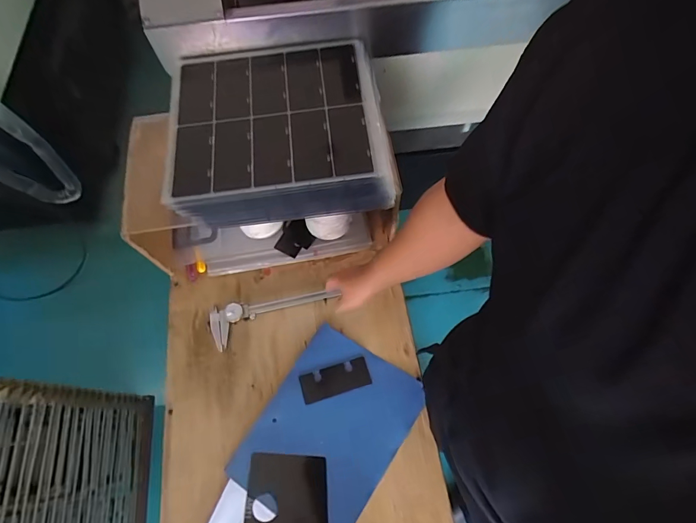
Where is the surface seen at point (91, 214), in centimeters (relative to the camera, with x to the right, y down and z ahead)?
(-101.9, -18.5, 151.4)

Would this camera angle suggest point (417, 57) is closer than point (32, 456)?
Yes

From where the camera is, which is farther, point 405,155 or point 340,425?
point 405,155

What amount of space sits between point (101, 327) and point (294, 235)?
4.594 ft

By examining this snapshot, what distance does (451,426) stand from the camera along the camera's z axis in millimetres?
464

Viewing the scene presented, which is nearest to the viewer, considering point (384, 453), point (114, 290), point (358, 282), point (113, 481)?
point (358, 282)

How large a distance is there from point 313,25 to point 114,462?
113.7cm

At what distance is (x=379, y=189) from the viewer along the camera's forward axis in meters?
0.59

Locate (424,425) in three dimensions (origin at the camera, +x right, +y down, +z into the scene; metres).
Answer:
(0.134, 0.289, 0.671)

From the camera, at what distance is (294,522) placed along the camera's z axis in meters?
0.42

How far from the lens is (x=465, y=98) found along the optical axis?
2.662ft

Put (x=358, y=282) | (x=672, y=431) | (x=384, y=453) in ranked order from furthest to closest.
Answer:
(x=384, y=453) → (x=358, y=282) → (x=672, y=431)

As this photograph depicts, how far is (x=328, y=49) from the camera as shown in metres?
0.65

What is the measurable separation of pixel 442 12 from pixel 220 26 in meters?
0.36

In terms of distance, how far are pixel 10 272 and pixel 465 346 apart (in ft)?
5.82

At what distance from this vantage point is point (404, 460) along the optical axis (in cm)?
65.8

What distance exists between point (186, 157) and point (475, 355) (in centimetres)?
60.1

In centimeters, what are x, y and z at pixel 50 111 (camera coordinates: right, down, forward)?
(-104.9, -52.9, 134.4)

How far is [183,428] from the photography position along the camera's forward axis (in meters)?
0.68

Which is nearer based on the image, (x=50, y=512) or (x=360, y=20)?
(x=360, y=20)

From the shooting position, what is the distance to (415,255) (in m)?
0.52

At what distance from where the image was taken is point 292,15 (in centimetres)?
61.1

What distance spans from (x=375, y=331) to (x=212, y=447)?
364 millimetres
